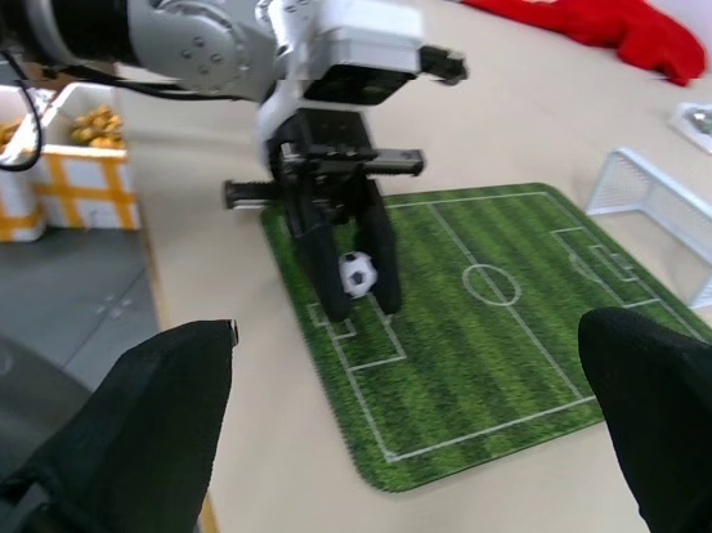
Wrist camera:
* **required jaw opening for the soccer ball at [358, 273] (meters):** 0.016
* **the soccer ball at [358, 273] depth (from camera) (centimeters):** 24.9
